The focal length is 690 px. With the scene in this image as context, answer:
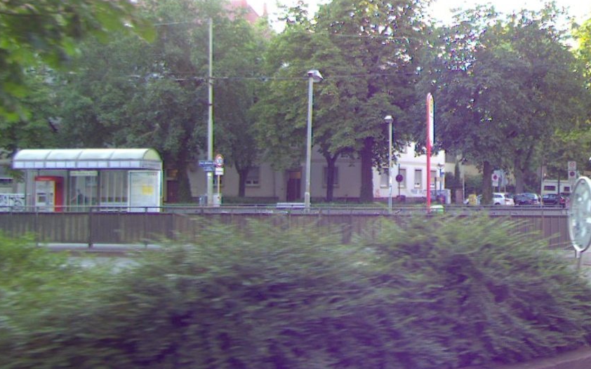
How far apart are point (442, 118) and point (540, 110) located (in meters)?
5.16

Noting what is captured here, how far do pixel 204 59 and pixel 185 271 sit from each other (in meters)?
38.3

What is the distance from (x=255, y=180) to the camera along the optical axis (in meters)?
60.0

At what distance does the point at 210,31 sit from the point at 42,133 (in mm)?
11356

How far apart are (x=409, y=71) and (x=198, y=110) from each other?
1299cm

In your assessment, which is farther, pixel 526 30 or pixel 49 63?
pixel 526 30

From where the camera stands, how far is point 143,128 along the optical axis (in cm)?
4031

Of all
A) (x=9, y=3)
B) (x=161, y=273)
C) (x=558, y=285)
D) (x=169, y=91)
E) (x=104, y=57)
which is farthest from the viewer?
(x=104, y=57)

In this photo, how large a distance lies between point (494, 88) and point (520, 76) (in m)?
2.91

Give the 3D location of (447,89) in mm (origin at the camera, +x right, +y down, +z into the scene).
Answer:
(6716, -4055, 29900)

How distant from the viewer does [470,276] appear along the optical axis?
17.6ft

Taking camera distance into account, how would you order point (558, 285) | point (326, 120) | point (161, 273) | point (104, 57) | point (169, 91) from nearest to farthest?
point (161, 273)
point (558, 285)
point (326, 120)
point (169, 91)
point (104, 57)

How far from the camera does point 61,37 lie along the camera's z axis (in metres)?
7.40

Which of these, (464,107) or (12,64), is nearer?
(12,64)

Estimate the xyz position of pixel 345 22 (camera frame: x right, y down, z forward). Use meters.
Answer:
(2.77, -8.43, 37.34)

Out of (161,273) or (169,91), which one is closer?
(161,273)

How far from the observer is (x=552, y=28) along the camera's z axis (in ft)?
99.0

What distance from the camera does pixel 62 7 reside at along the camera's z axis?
20.8 ft

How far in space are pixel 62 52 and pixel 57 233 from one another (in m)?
12.8

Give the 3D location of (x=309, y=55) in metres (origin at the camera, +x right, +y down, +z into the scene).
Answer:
(0.84, -6.38, 35.85)

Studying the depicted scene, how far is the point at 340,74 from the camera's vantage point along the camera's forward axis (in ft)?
117

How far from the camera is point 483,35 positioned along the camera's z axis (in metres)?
29.9

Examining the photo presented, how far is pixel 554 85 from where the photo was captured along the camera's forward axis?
103 ft
